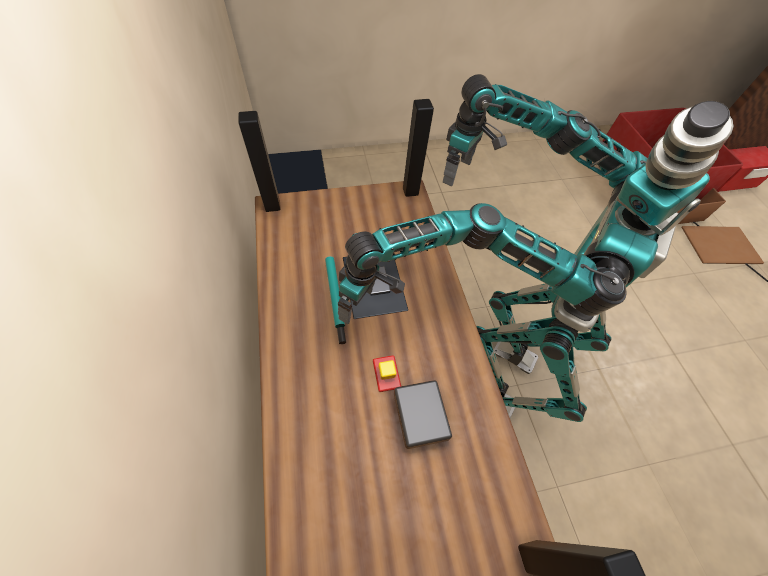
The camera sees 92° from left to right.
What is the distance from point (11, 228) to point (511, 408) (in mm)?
1801

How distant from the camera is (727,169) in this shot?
2288 millimetres

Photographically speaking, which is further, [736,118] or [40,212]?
[736,118]

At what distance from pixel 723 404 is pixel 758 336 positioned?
542mm

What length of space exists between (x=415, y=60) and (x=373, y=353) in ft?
6.748

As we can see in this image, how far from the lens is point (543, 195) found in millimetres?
2565

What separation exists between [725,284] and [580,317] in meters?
1.806

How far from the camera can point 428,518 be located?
2.635 ft

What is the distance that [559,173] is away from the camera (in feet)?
8.844

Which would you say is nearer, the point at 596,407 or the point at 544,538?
the point at 544,538

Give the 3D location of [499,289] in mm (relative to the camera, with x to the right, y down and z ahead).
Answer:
(661, 9, 2135)

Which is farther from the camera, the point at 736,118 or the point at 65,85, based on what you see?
the point at 736,118

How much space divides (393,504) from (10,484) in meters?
0.667

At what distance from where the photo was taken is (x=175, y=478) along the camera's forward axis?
639mm

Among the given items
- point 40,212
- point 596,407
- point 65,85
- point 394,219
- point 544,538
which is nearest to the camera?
point 40,212

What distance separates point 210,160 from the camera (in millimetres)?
1166

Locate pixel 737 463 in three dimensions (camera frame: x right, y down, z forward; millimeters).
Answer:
(1609, 799, 1699)

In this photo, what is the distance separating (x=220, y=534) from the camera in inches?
31.66

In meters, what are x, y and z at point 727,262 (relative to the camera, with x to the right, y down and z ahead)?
(2.128, -0.158, 2.313)

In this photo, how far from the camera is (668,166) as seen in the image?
0.696m

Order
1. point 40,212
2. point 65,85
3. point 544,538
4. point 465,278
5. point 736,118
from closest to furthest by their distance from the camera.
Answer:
point 40,212
point 65,85
point 544,538
point 465,278
point 736,118

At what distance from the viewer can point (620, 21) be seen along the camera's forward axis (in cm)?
235.1

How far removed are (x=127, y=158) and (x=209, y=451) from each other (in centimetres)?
60.4
